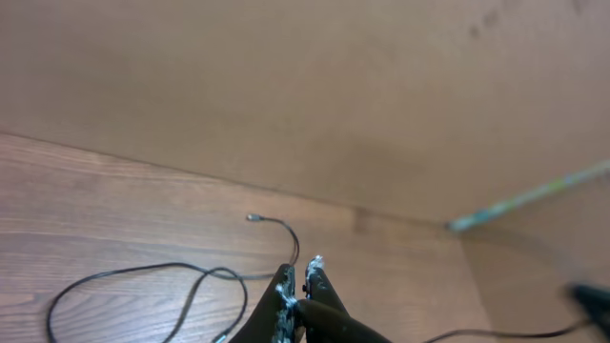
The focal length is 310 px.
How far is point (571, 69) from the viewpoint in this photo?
52.6 cm

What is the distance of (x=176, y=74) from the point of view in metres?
0.461

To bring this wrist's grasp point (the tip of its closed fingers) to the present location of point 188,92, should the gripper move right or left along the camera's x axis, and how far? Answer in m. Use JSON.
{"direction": "left", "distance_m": 0.187}

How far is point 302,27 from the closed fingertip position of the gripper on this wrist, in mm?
397

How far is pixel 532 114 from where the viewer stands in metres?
0.622

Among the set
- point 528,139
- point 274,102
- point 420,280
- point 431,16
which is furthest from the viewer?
point 420,280

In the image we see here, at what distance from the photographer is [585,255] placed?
0.804m

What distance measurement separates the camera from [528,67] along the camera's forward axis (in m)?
0.514

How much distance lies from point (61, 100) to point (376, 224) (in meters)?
0.774

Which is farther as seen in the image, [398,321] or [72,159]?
[398,321]

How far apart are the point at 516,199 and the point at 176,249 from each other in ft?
3.242

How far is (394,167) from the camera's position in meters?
0.737

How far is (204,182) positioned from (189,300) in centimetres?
24.5

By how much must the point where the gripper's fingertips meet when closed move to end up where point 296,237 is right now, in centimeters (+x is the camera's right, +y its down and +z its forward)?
(-2.1, 12.1, 63.6)

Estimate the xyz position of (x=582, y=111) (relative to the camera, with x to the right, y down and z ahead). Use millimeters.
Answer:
(567, -123, 627)

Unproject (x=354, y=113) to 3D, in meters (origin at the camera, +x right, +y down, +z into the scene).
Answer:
(0.088, -0.107, 0.571)

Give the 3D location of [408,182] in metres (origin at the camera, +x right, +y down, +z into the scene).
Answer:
(0.267, 0.027, 0.808)

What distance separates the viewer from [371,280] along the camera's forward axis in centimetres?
78.8

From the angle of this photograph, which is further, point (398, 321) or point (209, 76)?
point (398, 321)

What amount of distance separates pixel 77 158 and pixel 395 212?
0.811 meters

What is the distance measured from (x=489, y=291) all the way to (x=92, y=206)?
1112mm

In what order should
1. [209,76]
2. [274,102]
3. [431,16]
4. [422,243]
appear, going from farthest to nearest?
[422,243] > [274,102] > [209,76] > [431,16]

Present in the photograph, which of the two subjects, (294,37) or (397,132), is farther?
(397,132)

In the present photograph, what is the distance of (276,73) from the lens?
47.9 cm

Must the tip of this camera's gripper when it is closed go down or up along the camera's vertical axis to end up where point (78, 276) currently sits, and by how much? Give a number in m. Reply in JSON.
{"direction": "down", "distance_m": 0.128}

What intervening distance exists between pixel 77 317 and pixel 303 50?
20.18 inches

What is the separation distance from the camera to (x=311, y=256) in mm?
726
